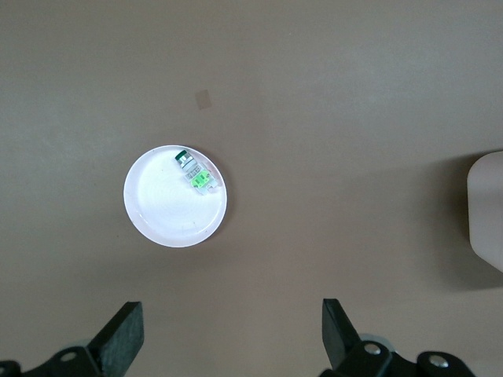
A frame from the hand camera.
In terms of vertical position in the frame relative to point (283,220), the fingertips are further down.
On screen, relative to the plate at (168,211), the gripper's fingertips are lower.
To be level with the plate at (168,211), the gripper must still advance 0.40 meters.
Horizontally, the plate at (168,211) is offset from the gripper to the left.
